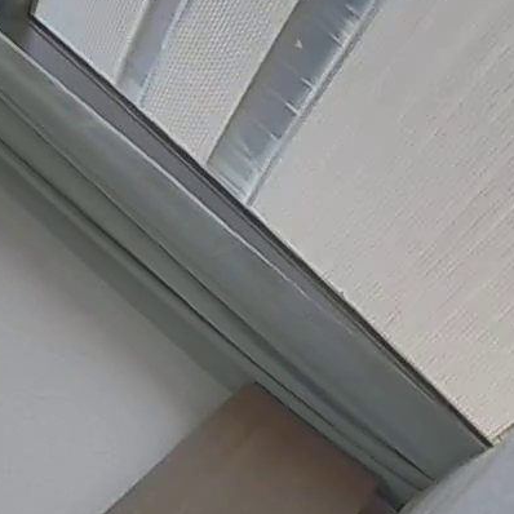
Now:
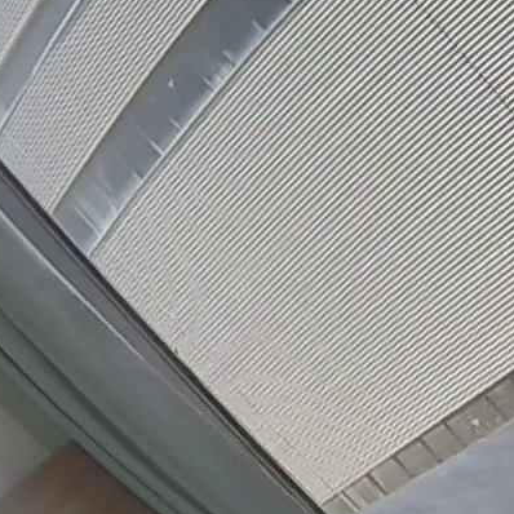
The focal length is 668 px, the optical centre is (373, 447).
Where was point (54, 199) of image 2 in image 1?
[205, 162]
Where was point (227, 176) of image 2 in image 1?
[378, 128]
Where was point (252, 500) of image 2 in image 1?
[419, 426]
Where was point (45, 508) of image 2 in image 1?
[231, 442]
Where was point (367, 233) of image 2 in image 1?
[511, 170]
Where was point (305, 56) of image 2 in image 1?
[439, 12]
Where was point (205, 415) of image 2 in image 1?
[372, 348]
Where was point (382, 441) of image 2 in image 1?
out of view
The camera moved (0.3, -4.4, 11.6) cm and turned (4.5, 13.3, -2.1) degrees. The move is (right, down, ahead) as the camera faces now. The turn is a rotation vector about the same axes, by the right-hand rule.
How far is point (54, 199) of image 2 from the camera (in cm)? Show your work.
Same point in image 1: (205, 162)
Lens distortion: too large to triangulate
Depth: about 127.4 cm
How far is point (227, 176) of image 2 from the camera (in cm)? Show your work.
Same point in image 1: (378, 128)
Lens distortion: too large to triangulate
Depth: about 115.2 cm
